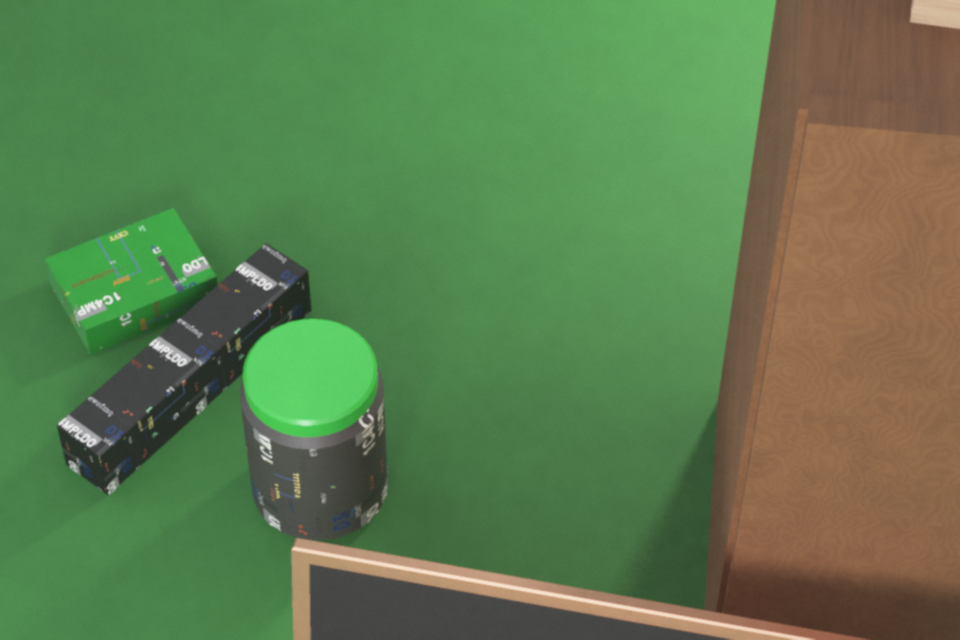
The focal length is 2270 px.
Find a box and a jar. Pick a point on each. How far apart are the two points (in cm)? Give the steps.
Box: pixel (182, 369), depth: about 137.3 cm
Jar: pixel (315, 429), depth: about 125.9 cm
Difference in the image plane: about 9.4 cm
Depth difference = 137.3 - 125.9 = 11.4 cm
Distance = sqrt(difference in the image plane^2 + depth difference^2) = sqrt(9.4^2 + 11.4^2) = 14.8 cm
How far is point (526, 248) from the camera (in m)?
1.491
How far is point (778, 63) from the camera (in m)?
1.068
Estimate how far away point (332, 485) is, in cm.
129.8
